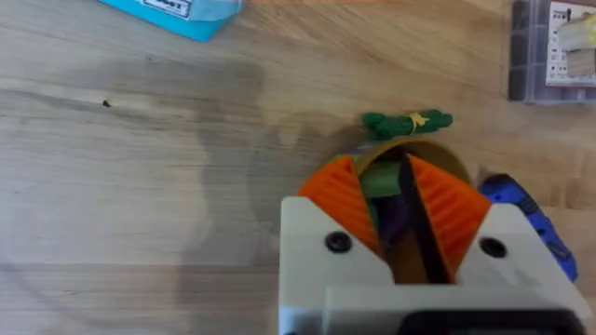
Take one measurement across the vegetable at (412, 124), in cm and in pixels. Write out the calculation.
Physical span: about 9.6 cm
Edges: (365, 127), (451, 122)
Span in the image = sqrt((451 - 365)^2 + (127 - 122)^2) = 86 px
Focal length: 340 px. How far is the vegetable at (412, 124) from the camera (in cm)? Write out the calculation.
Distance = focal length * physical span / span in the image = 340 * 9.6 / 86 = 38.0 cm
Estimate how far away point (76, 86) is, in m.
0.268
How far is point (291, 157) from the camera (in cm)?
33.8
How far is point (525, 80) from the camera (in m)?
0.414
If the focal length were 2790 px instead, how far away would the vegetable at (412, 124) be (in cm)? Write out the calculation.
Distance = focal length * physical span / span in the image = 2790 * 9.6 / 86 = 311.4 cm
